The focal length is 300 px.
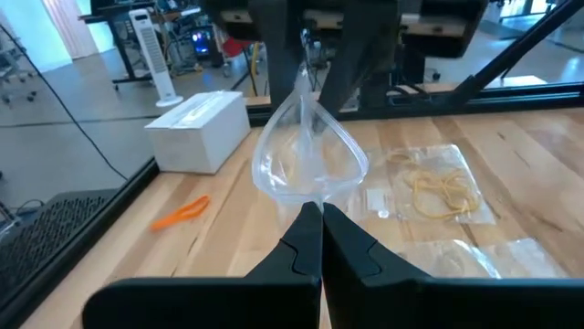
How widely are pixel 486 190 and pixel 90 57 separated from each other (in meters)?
5.86

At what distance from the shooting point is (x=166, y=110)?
297.7 centimetres

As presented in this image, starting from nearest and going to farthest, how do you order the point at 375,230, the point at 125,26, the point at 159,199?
the point at 375,230 < the point at 159,199 < the point at 125,26

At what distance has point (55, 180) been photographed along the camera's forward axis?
2.02 m

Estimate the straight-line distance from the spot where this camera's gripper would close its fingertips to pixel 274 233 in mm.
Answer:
235

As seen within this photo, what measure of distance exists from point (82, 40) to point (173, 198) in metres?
5.27

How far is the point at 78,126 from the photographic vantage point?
284.3 cm

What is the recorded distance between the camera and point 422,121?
0.52 m

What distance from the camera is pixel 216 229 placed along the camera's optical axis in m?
0.35

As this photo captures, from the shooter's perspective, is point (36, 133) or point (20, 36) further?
point (20, 36)

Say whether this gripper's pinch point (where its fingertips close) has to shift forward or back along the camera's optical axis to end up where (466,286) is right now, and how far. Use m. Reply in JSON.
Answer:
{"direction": "back", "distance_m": 0.075}

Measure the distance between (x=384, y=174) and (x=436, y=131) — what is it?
0.16m

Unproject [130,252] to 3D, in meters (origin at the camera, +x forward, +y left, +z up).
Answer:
(0.338, 0.188, -0.098)

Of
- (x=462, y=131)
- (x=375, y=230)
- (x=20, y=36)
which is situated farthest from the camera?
(x=20, y=36)

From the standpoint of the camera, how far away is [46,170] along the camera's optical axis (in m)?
2.17

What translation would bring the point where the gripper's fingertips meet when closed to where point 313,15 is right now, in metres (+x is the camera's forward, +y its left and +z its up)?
(0.094, -0.003, 0.123)

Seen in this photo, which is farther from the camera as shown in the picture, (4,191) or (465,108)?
(4,191)

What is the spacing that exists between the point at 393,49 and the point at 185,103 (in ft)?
1.39

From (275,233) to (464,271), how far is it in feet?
0.62

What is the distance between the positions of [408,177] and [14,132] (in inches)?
154.95

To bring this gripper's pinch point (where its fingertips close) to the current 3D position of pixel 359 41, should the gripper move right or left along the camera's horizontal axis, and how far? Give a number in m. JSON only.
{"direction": "right", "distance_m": 0.028}

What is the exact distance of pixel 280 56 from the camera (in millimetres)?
190

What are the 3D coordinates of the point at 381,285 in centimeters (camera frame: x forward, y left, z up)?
(5.2, -1.6, -2.1)

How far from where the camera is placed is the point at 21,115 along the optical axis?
3445 millimetres

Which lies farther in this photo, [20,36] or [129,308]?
[20,36]

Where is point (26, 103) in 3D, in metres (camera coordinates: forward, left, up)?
(3.836, 3.509, 0.834)

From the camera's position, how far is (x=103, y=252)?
0.34 meters
